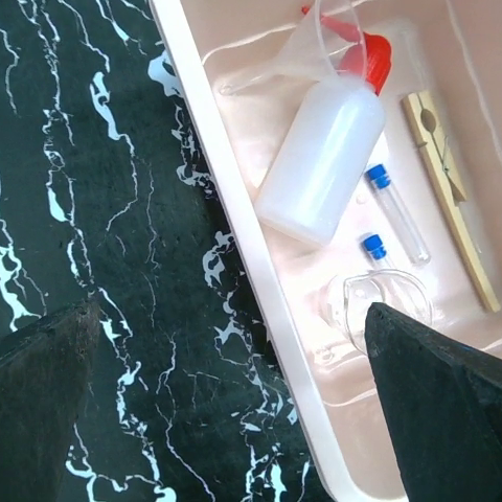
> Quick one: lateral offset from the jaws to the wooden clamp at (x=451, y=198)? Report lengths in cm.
Roughly 16.5 centimeters right for the wooden clamp at (x=451, y=198).
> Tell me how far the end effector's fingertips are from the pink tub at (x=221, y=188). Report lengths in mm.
The gap is 68 millimeters.
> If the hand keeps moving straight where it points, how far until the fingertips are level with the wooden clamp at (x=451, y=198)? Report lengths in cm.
About 17.2 centimeters, forward only.
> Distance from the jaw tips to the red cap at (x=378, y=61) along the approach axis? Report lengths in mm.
215 millimeters or so.
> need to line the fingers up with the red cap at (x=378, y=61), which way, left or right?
Right, judging by the image.
